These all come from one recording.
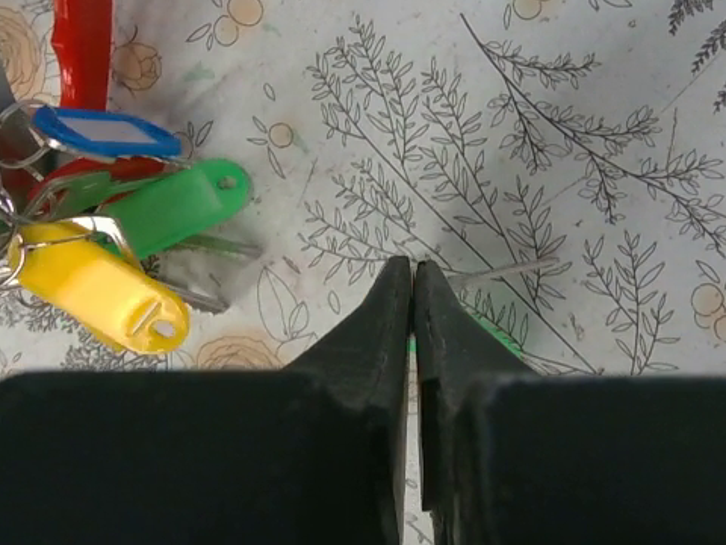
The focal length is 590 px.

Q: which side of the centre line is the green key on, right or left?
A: left
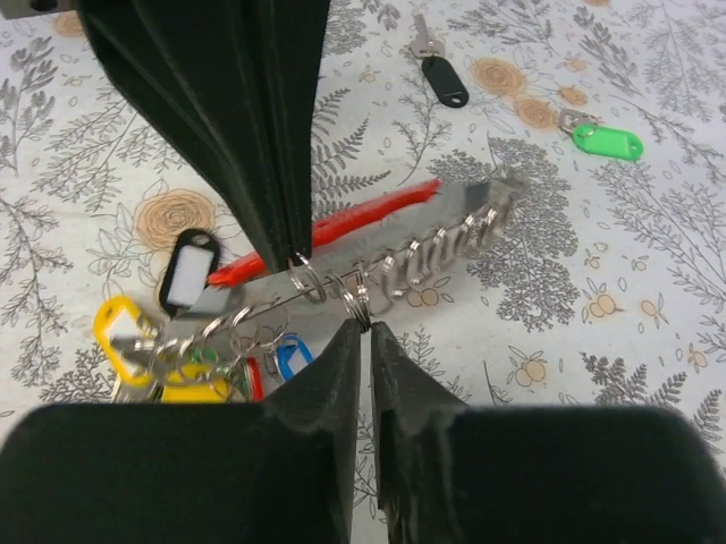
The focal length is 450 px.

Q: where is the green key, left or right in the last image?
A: right
